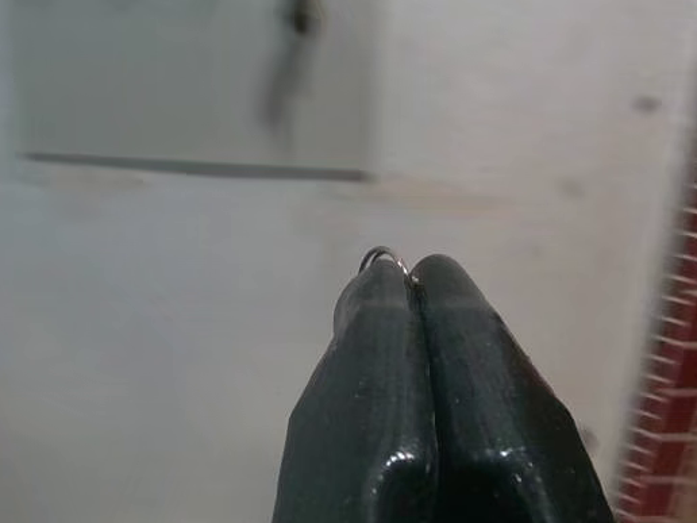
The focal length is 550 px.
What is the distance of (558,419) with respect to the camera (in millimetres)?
64

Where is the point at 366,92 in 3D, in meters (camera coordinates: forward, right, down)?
(0.443, 0.015, -0.137)

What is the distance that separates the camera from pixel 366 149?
45.8 centimetres

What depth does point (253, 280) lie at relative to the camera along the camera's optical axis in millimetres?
499

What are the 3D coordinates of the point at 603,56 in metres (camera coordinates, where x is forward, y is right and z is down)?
(0.439, 0.208, -0.168)

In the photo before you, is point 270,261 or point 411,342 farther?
point 270,261

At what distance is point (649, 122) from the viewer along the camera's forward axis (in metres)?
0.455

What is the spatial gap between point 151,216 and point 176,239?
2.8cm

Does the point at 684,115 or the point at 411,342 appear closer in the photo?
the point at 411,342

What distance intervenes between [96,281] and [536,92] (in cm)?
41.9

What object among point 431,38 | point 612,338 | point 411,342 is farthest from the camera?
point 612,338

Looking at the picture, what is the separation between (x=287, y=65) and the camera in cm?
43.7

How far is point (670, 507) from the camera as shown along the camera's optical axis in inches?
21.95

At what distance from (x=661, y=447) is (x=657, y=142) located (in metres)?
0.303

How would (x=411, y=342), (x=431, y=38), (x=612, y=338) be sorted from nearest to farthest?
(x=411, y=342)
(x=431, y=38)
(x=612, y=338)

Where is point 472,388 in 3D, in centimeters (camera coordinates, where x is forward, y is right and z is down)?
(6.2, 1.4, 1.4)

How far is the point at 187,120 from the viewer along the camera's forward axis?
454 mm

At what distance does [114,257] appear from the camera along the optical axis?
1.628ft

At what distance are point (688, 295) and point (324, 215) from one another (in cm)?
34.0

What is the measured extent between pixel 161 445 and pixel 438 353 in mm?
555

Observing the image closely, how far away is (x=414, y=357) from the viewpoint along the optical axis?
2.60 inches

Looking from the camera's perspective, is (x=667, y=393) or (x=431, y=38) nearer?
(x=431, y=38)
